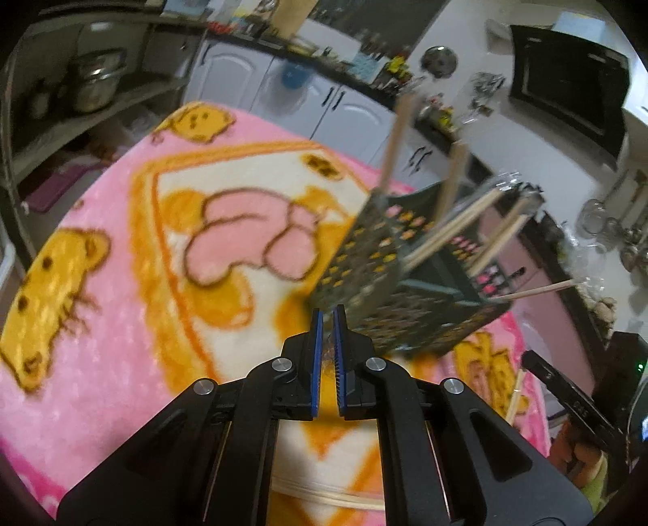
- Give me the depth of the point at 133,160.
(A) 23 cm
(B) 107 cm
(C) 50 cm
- A
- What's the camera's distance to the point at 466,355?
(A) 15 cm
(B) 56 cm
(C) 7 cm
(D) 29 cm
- D
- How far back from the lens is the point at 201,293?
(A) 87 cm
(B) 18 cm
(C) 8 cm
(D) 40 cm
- B
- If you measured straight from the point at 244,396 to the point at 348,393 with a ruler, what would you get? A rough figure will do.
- 3 cm
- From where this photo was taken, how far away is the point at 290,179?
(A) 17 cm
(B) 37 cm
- B
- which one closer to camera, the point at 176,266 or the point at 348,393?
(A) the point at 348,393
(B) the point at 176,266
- A
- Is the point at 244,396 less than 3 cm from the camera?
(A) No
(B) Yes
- A
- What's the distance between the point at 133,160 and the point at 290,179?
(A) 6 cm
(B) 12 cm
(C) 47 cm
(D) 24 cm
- D
